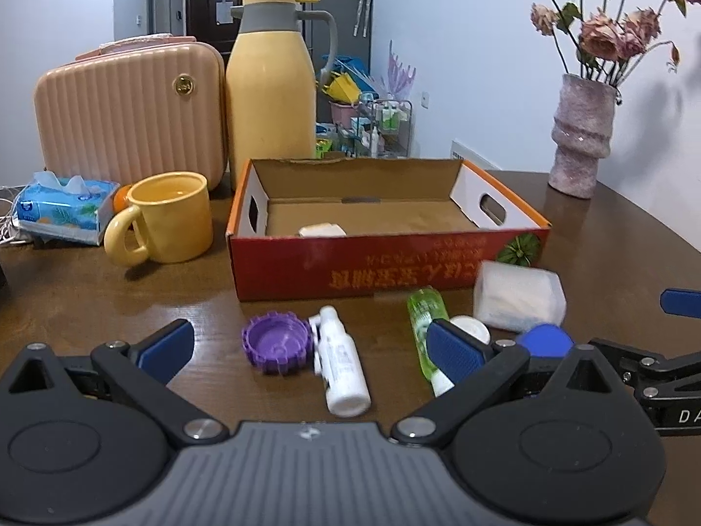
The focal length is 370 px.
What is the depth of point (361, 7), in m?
2.601
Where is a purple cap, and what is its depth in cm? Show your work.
Pixel: (276, 341)
Opposite edges: (242, 342), (312, 342)
Apparent size = 312 − 242 = 70 px
Real size ≈ 5.3 cm
Depth = focal length × real size ÷ apparent size = 370 × 5.3 ÷ 70 = 28.0 cm
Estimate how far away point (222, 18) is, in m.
3.907
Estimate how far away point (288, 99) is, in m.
0.496
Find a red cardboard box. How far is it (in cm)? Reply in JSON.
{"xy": [419, 222], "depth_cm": 48.3}
